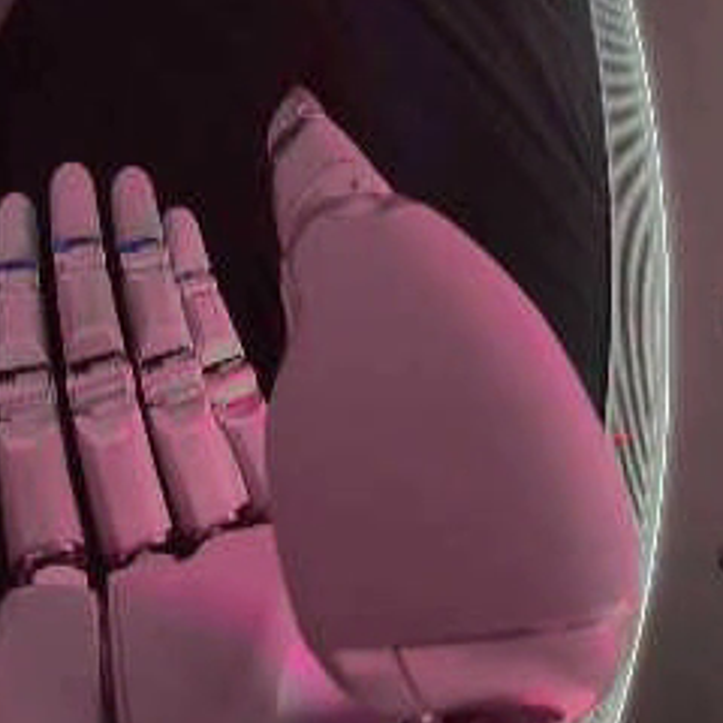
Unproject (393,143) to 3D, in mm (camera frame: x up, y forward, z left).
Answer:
(372, 821, -74)

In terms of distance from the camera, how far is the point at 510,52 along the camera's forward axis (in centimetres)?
111.0

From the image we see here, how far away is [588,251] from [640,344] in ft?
1.382

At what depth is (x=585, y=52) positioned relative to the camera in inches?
60.02

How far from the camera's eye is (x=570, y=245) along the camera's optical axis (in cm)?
134.6

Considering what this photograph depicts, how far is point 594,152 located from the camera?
4.976 ft

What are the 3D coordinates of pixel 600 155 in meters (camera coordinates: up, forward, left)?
(0.691, 1.561, -1.091)

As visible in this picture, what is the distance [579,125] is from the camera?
142.7 cm

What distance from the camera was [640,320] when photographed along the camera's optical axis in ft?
5.034

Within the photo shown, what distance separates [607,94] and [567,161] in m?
0.667

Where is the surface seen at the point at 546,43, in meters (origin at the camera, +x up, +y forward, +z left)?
(0.933, 1.276, -0.738)

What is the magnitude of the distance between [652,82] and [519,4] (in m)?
0.867

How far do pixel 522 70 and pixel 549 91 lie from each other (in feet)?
0.632

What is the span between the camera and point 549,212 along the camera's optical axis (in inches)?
49.13

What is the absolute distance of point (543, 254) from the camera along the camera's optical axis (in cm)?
122.1

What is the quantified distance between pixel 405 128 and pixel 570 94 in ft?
3.350

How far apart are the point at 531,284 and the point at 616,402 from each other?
2.589 feet

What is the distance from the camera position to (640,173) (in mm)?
1530
